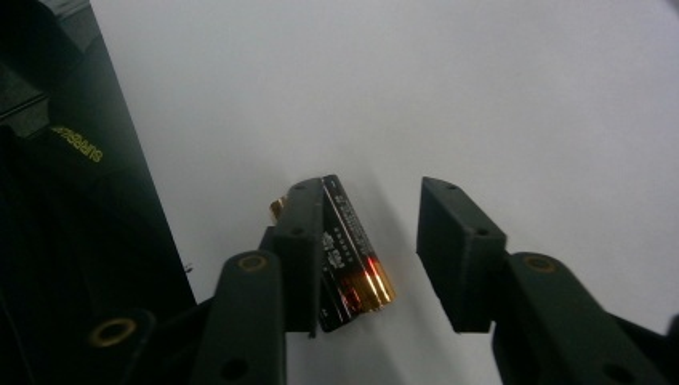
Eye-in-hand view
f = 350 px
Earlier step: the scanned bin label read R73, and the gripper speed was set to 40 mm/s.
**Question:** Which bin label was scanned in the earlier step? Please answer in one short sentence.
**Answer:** The scanned bin label was R73.

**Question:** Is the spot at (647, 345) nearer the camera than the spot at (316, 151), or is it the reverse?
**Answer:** The spot at (647, 345).

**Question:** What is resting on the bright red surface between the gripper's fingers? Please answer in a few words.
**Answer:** The surface is white, not red; batteries rest there.

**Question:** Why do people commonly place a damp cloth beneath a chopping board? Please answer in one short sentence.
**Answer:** A damp cloth keeps the board from slipping during use.

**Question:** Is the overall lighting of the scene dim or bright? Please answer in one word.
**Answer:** Dim

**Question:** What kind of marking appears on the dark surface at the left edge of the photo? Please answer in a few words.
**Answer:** Yellow lettering

